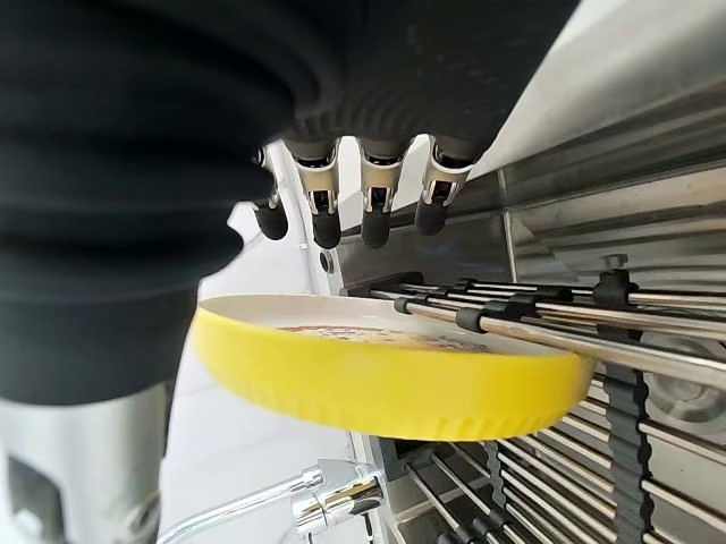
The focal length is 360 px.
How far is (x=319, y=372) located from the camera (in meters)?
0.102

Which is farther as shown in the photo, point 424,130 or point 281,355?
point 281,355

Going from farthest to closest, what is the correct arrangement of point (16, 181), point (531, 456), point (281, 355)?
point (531, 456) → point (281, 355) → point (16, 181)

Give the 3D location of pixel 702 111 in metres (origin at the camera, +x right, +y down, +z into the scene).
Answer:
(0.119, -0.060, 0.117)

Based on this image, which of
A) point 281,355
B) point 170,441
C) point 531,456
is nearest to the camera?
point 281,355

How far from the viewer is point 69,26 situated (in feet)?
0.119

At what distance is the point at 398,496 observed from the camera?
1.251 ft

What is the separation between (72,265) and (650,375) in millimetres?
240

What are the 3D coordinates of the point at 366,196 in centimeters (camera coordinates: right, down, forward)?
(0.9, -3.9, 14.6)

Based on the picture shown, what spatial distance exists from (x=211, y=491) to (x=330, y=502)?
19.2cm

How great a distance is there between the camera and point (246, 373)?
117mm

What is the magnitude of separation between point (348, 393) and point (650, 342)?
11.9cm

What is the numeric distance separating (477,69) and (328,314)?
0.238 meters

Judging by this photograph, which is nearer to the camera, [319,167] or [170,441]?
[319,167]

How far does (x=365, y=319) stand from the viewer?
11.33 inches

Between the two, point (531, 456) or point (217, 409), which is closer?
point (531, 456)

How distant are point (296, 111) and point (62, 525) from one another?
7.8 centimetres

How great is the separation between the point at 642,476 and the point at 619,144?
6.09 inches

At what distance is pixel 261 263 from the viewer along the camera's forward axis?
471 millimetres

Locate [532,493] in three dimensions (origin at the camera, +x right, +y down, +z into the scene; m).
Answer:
(0.138, 0.150, 0.266)

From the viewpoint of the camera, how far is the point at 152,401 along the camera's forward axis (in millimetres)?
62

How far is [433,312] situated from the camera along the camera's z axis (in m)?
0.215

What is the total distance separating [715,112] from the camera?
0.383 feet
